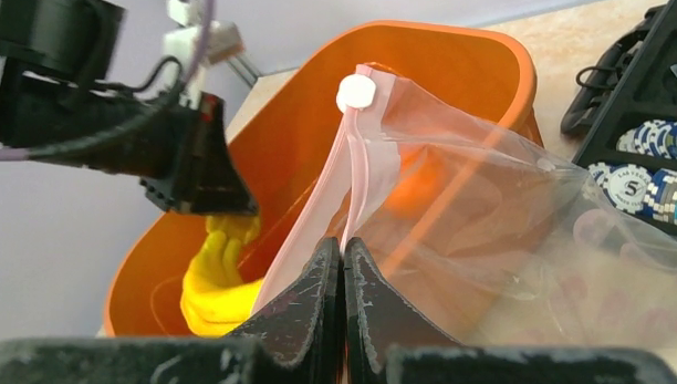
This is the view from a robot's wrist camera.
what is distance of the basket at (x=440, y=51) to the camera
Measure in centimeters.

approx. 43.1 cm

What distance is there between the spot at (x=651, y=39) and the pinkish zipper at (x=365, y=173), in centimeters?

approx. 39.6 cm

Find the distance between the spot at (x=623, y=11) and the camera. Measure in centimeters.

approx. 53.2 cm

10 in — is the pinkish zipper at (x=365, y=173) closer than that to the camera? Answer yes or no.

yes

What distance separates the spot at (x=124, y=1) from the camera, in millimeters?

approx. 830 mm

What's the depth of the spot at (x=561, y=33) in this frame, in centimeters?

approx. 56.9 cm

